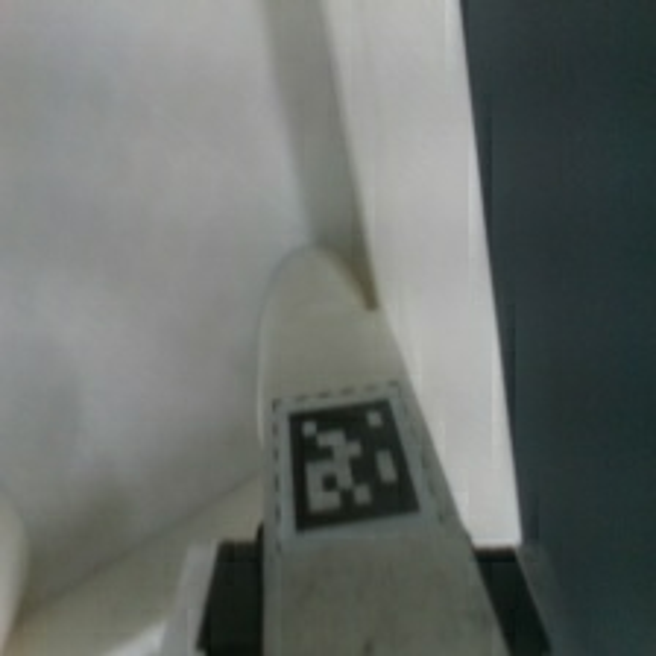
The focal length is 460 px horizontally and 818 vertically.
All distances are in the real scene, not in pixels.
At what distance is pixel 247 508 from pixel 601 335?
12.0 centimetres

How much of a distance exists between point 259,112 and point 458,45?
0.176ft

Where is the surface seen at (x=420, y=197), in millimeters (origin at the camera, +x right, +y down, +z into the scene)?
(21, -17, 109)

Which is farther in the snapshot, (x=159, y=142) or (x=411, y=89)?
(x=159, y=142)

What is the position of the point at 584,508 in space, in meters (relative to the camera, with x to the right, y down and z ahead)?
(0.092, 0.038, 0.170)

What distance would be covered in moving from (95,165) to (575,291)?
146mm

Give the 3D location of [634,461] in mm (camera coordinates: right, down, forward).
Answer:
(109, 28, 168)

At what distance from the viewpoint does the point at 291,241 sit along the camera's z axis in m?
0.135

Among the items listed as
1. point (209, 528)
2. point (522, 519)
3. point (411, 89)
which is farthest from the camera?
point (522, 519)

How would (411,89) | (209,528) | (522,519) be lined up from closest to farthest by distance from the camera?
(411,89), (209,528), (522,519)

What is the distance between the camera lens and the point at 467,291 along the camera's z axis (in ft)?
0.379

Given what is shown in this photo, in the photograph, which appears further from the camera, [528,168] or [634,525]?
[634,525]

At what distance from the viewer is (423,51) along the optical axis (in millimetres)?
101

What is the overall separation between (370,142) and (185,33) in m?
0.053

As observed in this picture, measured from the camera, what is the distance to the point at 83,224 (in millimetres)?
129

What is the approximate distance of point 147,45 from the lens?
0.120 m

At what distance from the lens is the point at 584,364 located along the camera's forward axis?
15.7 centimetres

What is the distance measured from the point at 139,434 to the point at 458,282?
99 mm

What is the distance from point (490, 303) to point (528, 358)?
0.047 meters

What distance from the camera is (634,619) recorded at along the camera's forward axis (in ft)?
0.609

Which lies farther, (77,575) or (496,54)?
(77,575)

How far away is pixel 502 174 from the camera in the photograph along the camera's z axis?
0.139m

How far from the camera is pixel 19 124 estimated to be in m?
0.122
